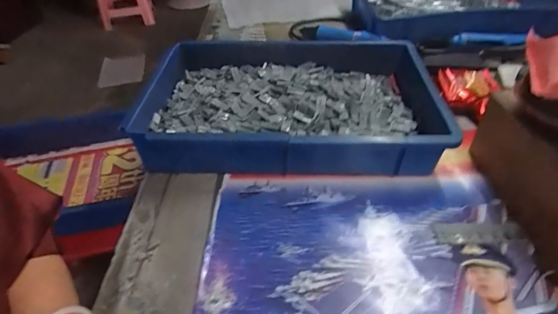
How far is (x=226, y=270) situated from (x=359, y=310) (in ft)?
0.47

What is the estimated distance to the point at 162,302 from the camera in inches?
14.28

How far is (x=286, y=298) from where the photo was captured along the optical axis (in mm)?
362

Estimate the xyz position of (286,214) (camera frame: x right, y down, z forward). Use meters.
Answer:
(0.010, 0.071, 0.445)

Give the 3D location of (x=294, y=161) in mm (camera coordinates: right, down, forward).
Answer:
(20, 6, 468)

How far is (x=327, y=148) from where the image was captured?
43.8 centimetres

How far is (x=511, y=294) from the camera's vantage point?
0.36 m

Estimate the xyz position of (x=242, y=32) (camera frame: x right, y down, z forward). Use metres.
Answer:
(-0.092, -0.309, 0.889)

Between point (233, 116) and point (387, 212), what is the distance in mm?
257

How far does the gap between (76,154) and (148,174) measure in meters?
0.38

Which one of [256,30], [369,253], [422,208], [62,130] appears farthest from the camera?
[62,130]

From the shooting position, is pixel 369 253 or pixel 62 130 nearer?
pixel 369 253

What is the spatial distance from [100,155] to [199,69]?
33.1cm

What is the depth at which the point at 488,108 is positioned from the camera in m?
0.46

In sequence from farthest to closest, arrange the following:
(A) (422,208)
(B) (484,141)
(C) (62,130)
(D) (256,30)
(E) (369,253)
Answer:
(C) (62,130) > (D) (256,30) > (B) (484,141) > (A) (422,208) > (E) (369,253)

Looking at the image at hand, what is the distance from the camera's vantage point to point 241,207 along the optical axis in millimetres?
456

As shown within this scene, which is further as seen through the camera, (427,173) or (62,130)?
(62,130)

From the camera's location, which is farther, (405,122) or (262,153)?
(405,122)

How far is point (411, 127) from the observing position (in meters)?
0.53

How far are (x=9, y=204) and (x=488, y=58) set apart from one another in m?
0.77

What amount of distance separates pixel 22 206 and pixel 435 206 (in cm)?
43.7

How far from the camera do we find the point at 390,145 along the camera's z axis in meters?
0.44

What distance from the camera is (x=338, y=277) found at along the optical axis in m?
0.38
